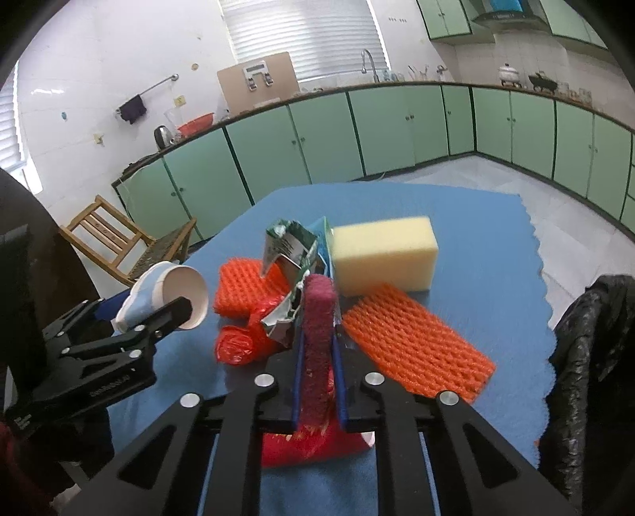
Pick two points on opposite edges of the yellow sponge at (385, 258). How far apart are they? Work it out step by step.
Physical size ≈ 5.8 cm
Opposite edges: (382, 220), (387, 283)
Size in pixels = sqrt((387 - 382)^2 + (283 - 220)^2) = 63 px
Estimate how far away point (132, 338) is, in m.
0.104
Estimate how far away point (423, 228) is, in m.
0.190
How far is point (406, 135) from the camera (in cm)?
167.4
